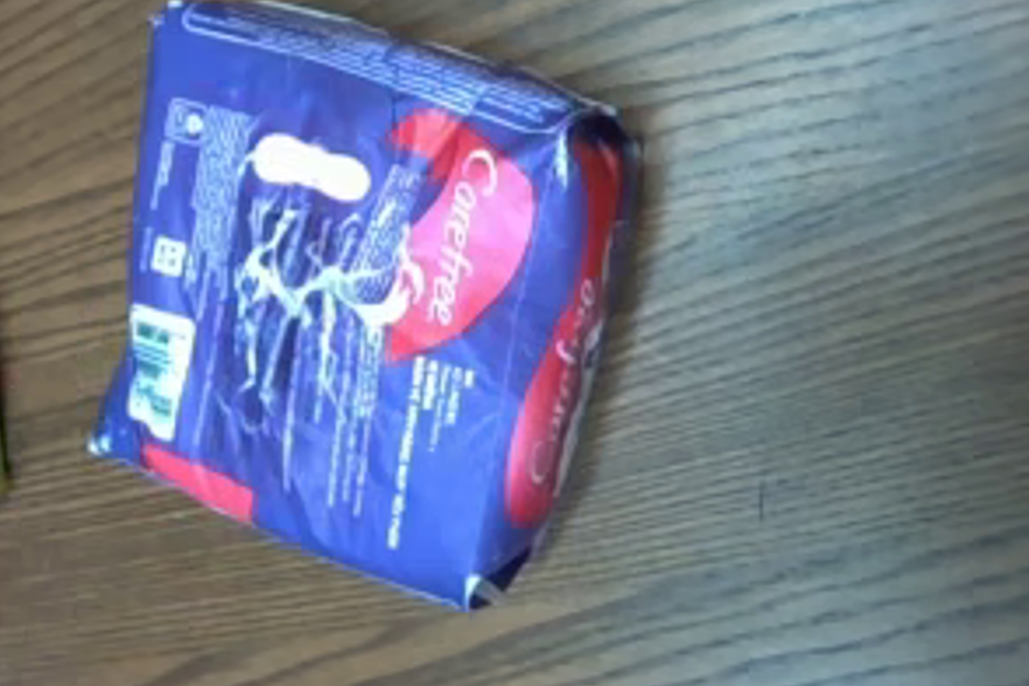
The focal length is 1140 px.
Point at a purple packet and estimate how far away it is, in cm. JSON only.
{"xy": [379, 180], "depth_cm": 26.2}
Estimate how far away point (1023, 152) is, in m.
0.272
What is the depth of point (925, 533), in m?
0.289
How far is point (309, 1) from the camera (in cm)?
33.0
